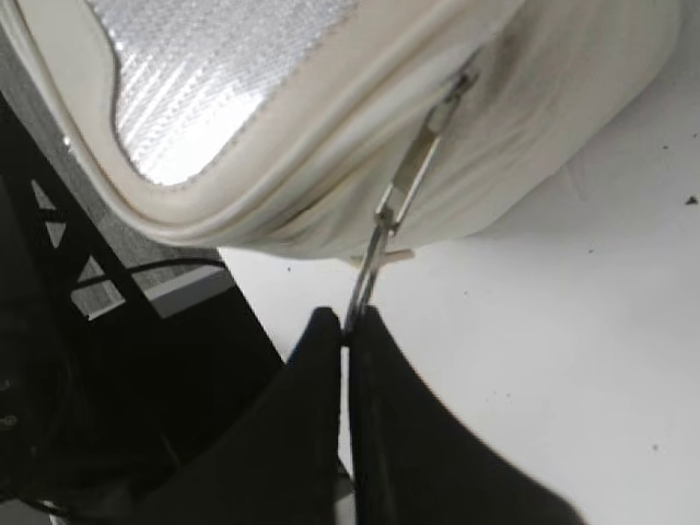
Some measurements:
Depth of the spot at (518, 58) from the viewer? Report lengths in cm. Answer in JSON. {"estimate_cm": 11}
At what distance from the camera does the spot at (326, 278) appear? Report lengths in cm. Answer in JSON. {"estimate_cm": 25}
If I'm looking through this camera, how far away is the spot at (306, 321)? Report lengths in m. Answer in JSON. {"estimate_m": 0.26}
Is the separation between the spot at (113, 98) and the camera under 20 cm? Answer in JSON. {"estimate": true}
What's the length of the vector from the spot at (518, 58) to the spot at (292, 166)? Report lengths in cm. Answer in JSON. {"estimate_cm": 5}
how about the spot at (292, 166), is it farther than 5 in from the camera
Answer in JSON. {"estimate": false}
